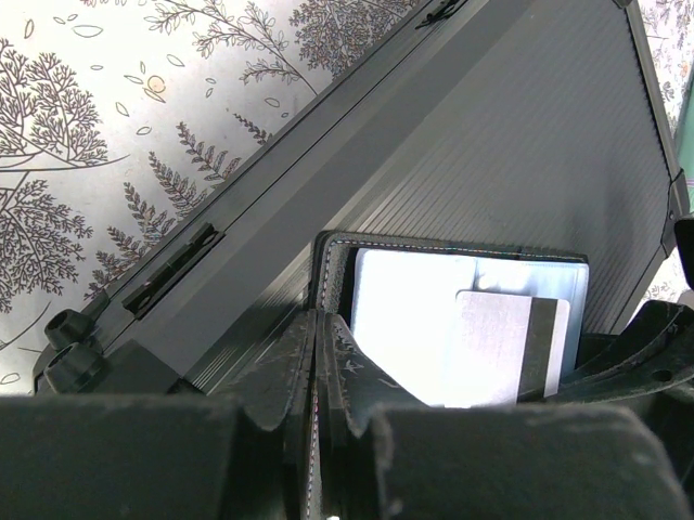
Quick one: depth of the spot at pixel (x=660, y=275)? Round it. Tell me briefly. Estimated at 59 cm.
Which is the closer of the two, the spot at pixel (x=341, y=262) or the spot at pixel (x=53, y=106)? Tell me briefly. The spot at pixel (x=341, y=262), I think.
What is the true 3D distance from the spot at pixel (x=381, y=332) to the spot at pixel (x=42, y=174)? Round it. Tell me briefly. Looks like 15 cm.
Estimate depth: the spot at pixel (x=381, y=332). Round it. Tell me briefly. Around 16 cm.
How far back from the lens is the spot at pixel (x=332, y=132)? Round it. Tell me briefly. It's 18 cm away.
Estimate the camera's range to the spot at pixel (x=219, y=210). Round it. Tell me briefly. I'd say 19 cm.
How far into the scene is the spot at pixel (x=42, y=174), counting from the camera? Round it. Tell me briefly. 18 cm from the camera.
